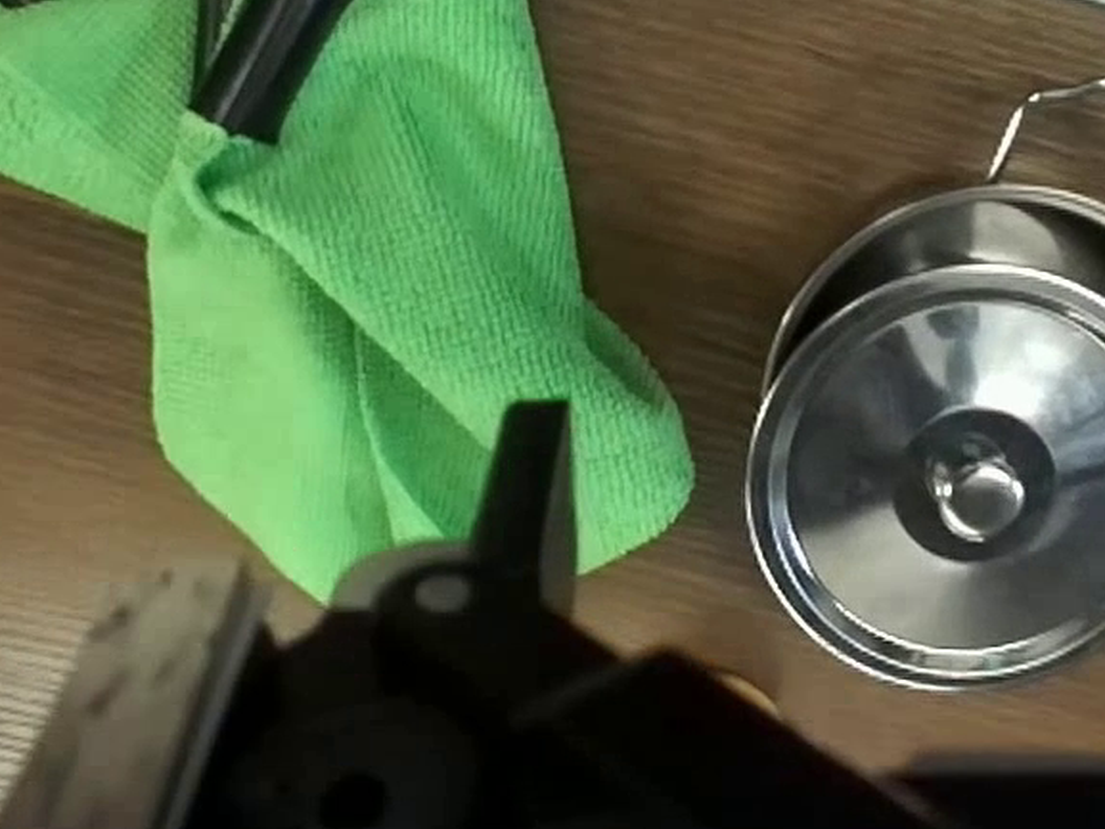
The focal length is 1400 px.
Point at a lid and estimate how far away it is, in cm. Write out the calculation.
Pixel: (973, 460)
Edges: (852, 304), (1087, 642)
Apparent size = sqrt((1087 - 852)^2 + (642 - 304)^2) = 412 px
Real size: about 9.2 cm
Depth = focal length * real size / apparent size = 1400 * 9.2 / 412 = 31.3 cm
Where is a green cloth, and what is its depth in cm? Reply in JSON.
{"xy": [360, 249], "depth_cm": 27.7}
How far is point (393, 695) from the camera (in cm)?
10.4
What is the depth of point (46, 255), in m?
0.320
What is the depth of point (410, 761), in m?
0.101
